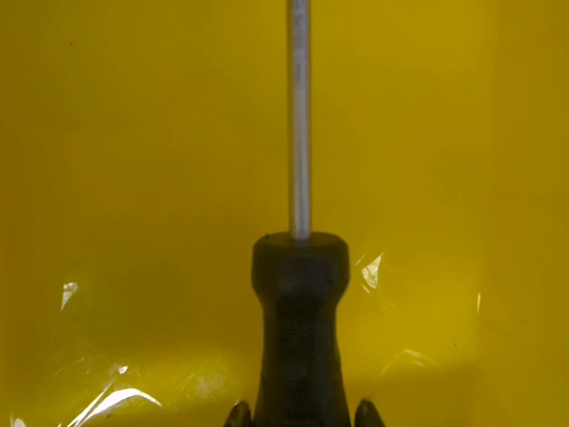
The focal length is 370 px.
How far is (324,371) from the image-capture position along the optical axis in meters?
0.08

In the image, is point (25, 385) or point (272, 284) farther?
point (25, 385)

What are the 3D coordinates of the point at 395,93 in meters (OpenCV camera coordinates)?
(0.038, -0.038, 0.124)

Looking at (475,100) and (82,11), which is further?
(475,100)

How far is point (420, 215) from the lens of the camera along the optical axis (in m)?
0.13

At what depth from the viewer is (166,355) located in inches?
4.73

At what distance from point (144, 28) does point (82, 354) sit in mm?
91

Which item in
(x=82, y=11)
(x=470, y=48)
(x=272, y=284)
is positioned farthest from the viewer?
(x=470, y=48)

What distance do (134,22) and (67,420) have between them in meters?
0.11

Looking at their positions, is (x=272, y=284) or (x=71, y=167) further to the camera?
(x=71, y=167)

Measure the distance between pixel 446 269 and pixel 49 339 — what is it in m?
0.13

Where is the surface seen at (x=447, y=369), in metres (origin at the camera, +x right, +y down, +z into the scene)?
(0.064, 0.057, 0.140)

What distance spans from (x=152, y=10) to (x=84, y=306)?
0.271ft

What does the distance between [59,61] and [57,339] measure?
7.3 cm

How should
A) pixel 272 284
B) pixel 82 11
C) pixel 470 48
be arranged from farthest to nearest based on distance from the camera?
pixel 470 48
pixel 82 11
pixel 272 284

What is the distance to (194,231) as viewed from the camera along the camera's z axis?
117 mm

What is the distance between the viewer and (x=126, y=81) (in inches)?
4.29

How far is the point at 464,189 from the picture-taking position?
132 mm

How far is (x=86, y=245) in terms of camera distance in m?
0.11

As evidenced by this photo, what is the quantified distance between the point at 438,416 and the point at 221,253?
4.12 inches

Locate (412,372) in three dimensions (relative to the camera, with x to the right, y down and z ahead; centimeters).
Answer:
(4.9, 5.6, 13.7)

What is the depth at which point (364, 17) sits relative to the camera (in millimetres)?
119

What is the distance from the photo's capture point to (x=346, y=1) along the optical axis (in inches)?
4.63
